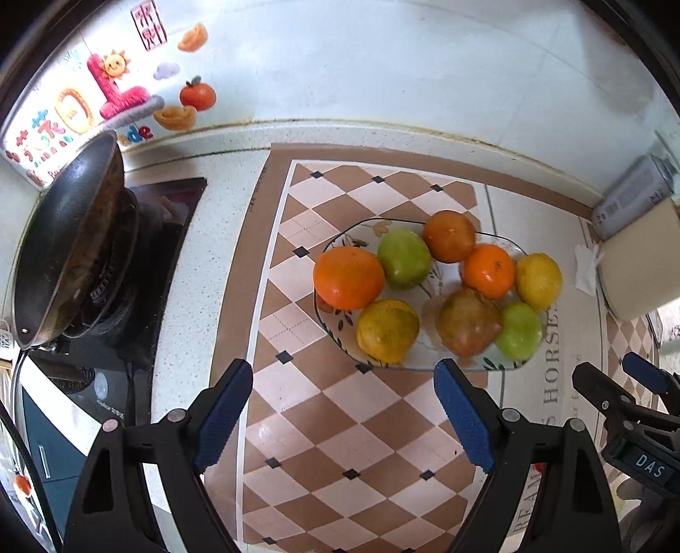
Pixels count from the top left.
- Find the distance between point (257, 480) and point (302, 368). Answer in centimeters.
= 14
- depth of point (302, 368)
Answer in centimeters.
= 26
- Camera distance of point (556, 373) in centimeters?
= 24
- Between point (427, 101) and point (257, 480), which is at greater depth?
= point (427, 101)
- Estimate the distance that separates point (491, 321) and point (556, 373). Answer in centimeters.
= 17
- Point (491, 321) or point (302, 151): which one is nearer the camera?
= point (491, 321)
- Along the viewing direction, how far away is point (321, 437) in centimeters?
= 24
